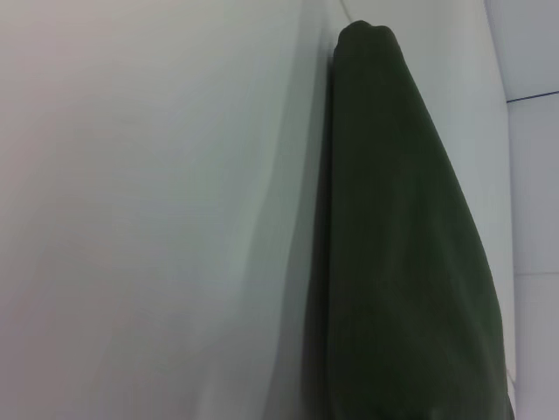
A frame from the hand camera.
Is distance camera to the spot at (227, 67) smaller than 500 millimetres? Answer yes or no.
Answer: Yes
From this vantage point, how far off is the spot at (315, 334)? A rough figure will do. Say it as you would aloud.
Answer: Two hundred thirty-three millimetres
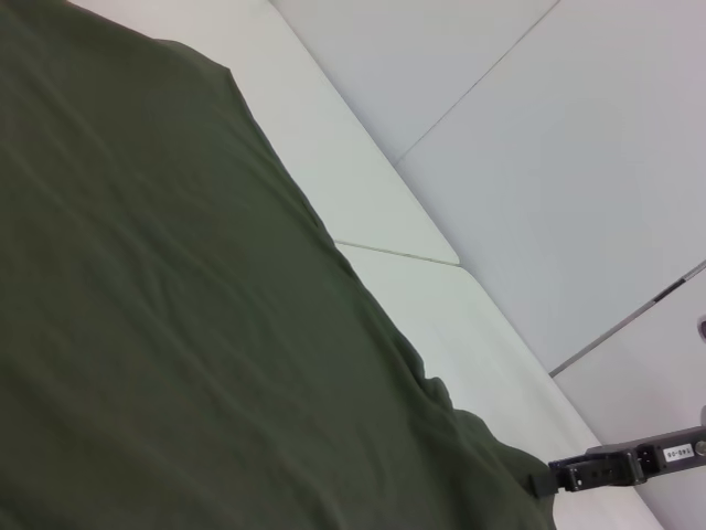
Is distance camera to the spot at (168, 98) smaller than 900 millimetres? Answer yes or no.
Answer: Yes
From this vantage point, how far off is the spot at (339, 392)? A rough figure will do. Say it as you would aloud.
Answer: Four hundred sixty-five millimetres
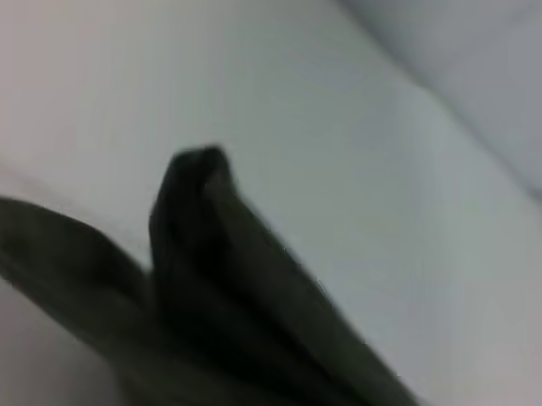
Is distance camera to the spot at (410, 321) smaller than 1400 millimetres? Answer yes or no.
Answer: Yes
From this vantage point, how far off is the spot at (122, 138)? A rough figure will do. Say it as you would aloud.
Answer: Three hundred ninety-two millimetres
